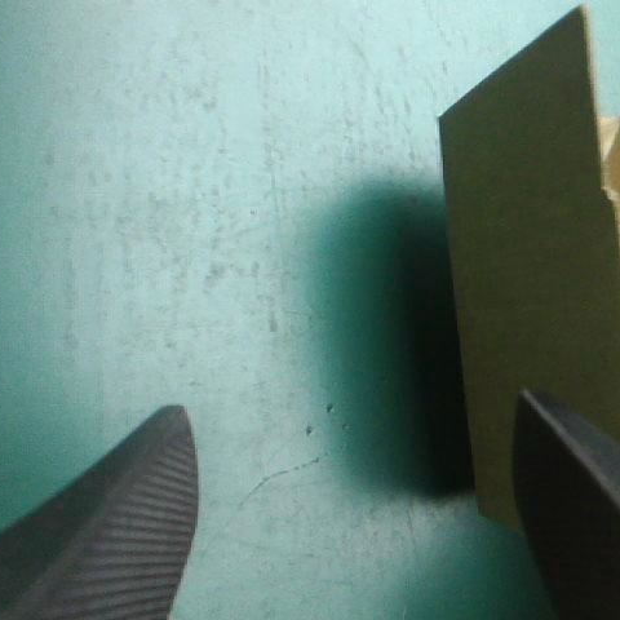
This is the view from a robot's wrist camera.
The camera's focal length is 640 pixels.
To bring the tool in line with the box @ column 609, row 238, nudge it right.
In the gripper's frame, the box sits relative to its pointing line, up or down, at 0.7 inches up.
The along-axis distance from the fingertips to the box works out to 2.9 inches.
